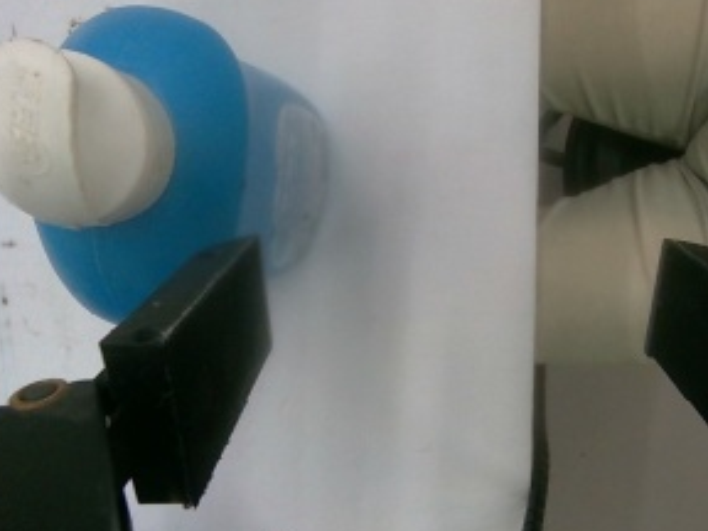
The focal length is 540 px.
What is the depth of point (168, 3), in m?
0.276
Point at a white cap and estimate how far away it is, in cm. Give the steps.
Position in the image: (77, 136)
Endpoints: (50, 223), (93, 59)
Apparent size = sqrt((93 - 50)**2 + (223 - 59)**2) = 170 px
Real size ~ 3.2 cm
Depth = focal length * real size / apparent size = 540 * 3.2 / 170 = 10.2 cm
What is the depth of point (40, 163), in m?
0.094
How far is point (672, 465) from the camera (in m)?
1.010
